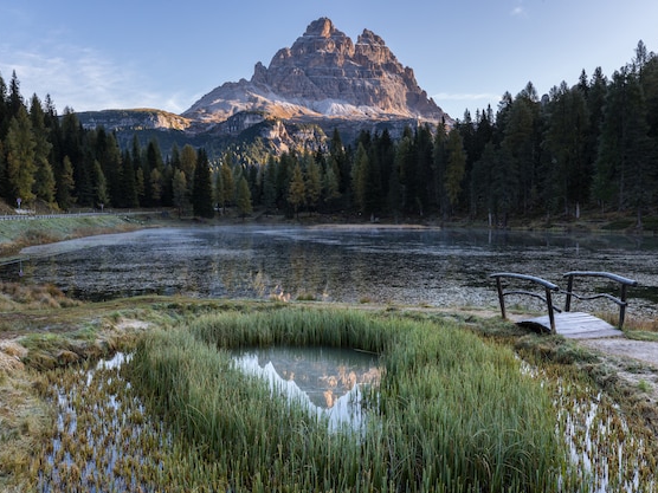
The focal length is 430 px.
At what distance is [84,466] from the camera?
6023mm

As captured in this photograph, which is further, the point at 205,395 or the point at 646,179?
the point at 646,179

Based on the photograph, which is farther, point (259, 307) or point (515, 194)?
point (515, 194)

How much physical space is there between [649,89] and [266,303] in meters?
81.2

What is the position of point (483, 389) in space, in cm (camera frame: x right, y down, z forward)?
(251, 233, 699)

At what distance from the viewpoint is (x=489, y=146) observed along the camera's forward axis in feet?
255

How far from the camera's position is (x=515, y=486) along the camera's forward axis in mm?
5100

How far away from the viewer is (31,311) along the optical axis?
1604cm

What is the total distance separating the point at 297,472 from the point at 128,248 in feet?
164

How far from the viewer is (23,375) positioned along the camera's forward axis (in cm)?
931

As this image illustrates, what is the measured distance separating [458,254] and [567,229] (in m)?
32.2

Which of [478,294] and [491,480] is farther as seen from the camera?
[478,294]

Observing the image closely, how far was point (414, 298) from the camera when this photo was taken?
21.8 meters

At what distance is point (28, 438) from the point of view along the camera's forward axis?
666 centimetres

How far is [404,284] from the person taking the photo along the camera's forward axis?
26.2 meters

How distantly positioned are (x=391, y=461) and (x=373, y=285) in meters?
20.6

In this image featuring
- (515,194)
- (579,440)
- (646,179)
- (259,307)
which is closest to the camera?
(579,440)

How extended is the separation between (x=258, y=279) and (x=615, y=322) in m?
20.5

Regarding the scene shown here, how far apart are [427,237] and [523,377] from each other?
57.2 meters

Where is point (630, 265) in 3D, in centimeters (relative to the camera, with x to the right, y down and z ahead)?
(2098, 133, 2958)

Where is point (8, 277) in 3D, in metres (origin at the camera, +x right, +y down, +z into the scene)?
(-21.01, 2.03, 29.28)

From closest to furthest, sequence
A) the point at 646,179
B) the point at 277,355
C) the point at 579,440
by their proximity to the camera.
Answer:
the point at 579,440 < the point at 277,355 < the point at 646,179

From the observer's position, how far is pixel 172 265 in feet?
118
